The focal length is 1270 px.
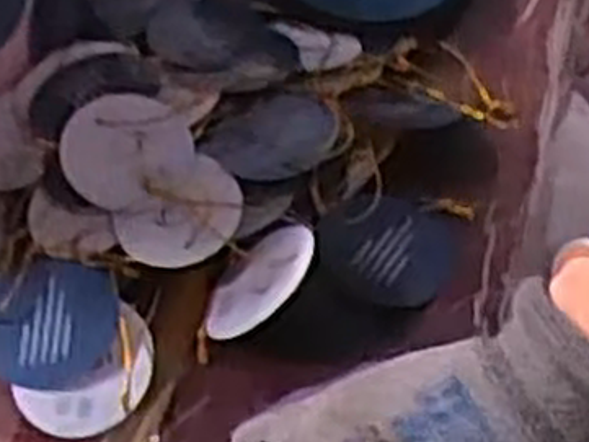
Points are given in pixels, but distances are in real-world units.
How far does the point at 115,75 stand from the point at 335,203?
11.0cm

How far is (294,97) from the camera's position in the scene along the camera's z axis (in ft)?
1.78

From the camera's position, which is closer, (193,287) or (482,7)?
(193,287)

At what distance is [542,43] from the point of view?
1.904ft

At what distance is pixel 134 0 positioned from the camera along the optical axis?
610mm

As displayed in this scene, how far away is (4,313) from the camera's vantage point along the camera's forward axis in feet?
1.63

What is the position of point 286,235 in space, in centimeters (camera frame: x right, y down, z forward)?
(-0.2, 0.6, 48.7)

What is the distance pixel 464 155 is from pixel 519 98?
52 mm

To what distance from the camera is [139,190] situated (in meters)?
0.52

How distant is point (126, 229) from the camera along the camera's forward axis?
1.661 feet

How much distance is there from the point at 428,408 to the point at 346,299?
140 mm

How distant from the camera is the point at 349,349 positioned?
485mm

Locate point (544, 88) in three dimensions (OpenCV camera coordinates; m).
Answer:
(0.111, -0.060, 0.562)

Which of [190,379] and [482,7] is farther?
[482,7]

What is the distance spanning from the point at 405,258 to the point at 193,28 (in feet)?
0.50

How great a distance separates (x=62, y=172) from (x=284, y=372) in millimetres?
123

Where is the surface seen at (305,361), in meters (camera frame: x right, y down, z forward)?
(0.005, 0.052, 0.480)

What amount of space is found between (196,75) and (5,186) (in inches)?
3.46

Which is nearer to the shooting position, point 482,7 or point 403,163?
point 403,163

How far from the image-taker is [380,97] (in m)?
0.56

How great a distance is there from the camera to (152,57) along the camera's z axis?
22.07 inches
